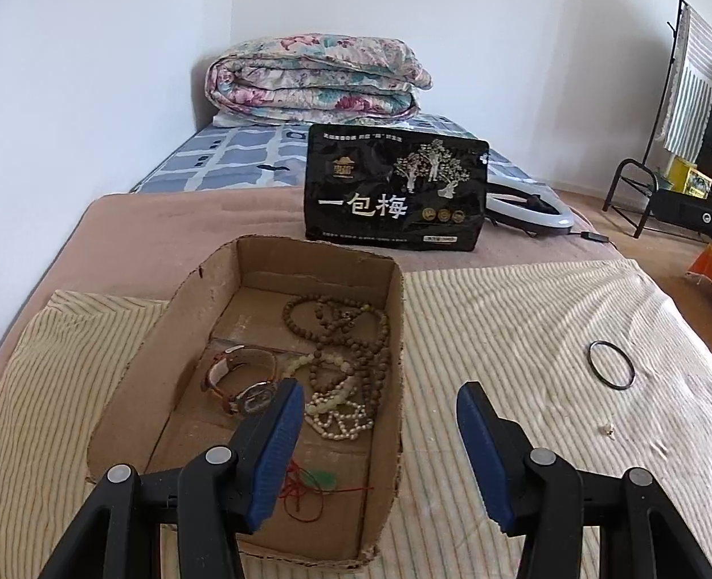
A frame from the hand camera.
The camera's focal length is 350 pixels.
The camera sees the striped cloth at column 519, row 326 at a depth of 0.35 meters.
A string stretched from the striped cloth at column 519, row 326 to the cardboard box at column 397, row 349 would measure 0.18 meters.
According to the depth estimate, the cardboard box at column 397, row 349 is 0.24 meters from the camera.
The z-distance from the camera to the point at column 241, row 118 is 1.01 meters.
